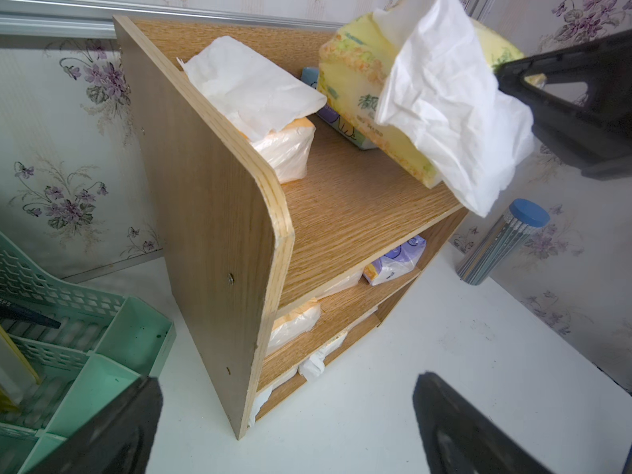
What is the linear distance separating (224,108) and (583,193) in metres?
0.783

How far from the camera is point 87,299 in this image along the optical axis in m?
0.383

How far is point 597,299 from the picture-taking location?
26.48 inches

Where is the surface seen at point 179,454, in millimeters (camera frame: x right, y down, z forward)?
(-184, 273, 345)

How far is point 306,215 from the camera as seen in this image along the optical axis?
22.3 centimetres

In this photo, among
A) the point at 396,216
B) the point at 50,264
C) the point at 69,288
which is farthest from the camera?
the point at 50,264

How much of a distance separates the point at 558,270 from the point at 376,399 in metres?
0.568

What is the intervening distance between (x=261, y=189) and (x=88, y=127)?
1.400 ft

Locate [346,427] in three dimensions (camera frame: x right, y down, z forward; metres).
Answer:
(0.045, 0.276, 0.425)

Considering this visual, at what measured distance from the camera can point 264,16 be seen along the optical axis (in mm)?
408

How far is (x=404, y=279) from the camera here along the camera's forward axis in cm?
42.2

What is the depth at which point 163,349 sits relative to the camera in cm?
39.2

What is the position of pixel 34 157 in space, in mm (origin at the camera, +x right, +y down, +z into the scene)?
(-402, -107, 342)

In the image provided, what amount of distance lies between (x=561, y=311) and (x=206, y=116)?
35.98 inches

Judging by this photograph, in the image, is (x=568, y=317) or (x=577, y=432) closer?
(x=577, y=432)

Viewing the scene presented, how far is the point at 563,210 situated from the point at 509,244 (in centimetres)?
17.4

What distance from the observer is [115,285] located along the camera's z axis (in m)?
0.469

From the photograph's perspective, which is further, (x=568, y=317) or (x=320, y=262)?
(x=568, y=317)

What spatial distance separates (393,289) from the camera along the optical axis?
0.402m

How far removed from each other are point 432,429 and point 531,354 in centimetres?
68.9

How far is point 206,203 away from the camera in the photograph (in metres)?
0.166

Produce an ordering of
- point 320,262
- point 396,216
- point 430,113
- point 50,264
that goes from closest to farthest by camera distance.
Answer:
1. point 430,113
2. point 320,262
3. point 396,216
4. point 50,264
